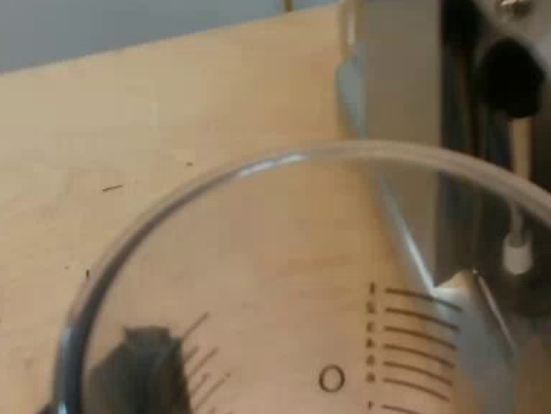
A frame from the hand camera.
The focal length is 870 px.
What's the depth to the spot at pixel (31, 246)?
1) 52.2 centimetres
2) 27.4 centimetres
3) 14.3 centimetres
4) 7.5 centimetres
1
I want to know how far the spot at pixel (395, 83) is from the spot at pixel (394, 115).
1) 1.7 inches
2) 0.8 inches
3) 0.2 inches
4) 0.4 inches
2
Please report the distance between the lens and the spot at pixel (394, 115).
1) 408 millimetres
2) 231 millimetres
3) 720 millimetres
1
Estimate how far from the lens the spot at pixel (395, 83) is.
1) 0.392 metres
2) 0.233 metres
1
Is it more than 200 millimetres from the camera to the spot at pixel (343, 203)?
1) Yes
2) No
2
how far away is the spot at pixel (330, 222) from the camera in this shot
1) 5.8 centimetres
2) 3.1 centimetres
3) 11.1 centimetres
3
